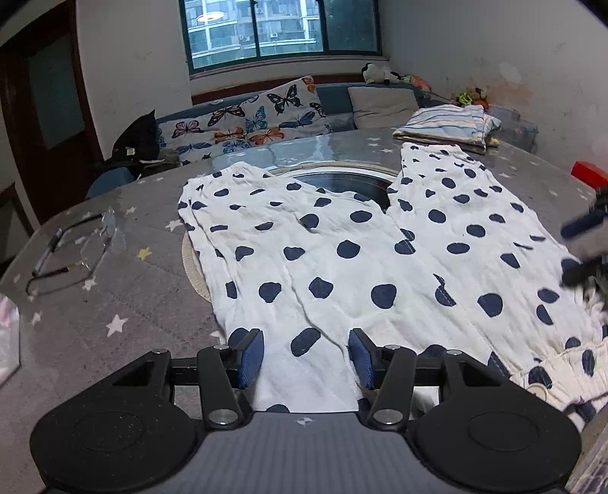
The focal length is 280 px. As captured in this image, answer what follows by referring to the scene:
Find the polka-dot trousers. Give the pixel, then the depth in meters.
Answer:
[341, 266], 0.229 meters

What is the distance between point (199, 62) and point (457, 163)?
2.763 metres

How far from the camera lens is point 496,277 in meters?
0.187

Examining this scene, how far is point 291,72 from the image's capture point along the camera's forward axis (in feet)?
7.331

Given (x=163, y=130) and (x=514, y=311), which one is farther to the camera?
(x=163, y=130)

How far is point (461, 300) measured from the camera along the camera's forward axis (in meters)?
0.180

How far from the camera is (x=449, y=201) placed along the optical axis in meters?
0.296

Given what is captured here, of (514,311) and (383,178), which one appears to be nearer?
(514,311)

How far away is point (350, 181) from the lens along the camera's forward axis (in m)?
0.381

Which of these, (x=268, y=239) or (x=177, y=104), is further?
(x=177, y=104)

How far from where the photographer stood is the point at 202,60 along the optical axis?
2069 mm

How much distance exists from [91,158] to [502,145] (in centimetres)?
258.4

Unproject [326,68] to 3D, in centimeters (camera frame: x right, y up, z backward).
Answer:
(20.6, 196.9, -230.0)

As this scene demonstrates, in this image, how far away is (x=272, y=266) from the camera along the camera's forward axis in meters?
0.239

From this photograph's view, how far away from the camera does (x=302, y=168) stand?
0.435m

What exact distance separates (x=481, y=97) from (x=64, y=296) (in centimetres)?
252.2

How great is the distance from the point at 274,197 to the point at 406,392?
31.5 cm

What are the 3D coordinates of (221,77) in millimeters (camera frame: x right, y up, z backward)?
(-757, 1725, -2074)
